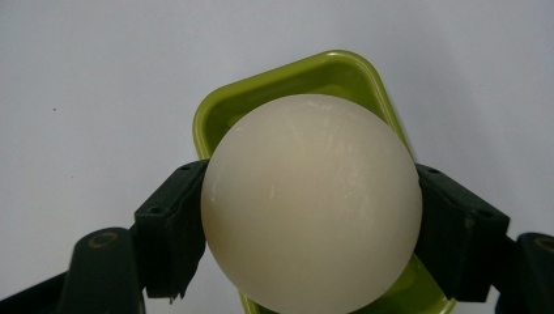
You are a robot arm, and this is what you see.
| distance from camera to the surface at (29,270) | 167 mm |
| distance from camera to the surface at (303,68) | 136 mm |
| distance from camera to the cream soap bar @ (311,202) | 70 mm |
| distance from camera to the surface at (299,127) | 74 mm |
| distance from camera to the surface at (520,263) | 59 mm |
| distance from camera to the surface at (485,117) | 163 mm |
